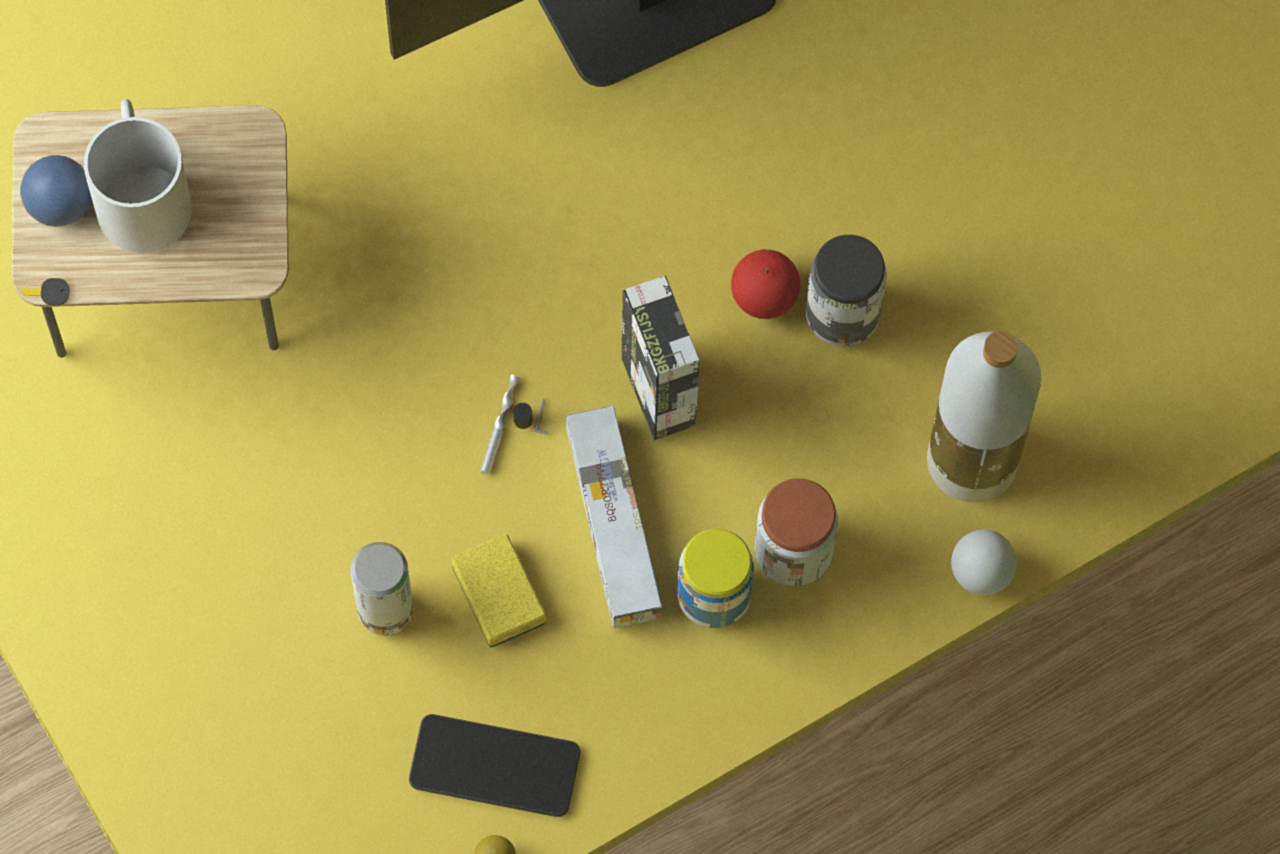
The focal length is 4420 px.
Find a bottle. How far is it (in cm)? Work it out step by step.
Position in the image: (983, 416)
Opposite edges: (938, 405), (1028, 427)
Span in the image = sqrt((1028 - 938)**2 + (427 - 405)**2) = 93 px
Real span ~ 8.4 cm
Distance = focal length * real span / span in the image = 4420 * 8.4 / 93 = 399.2 cm
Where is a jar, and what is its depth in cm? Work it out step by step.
Position in the image: (796, 532)
Opposite edges: (757, 525), (835, 538)
Span in the image = sqrt((835 - 757)**2 + (538 - 525)**2) = 79 px
Real span ~ 7.4 cm
Distance = focal length * real span / span in the image = 4420 * 7.4 / 79 = 414.0 cm
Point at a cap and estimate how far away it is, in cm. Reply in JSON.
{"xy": [522, 415], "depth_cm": 423.9}
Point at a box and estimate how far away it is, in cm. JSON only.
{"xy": [659, 357], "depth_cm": 409.1}
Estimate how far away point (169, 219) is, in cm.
407.4
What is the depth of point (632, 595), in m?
4.167
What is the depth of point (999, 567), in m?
4.161
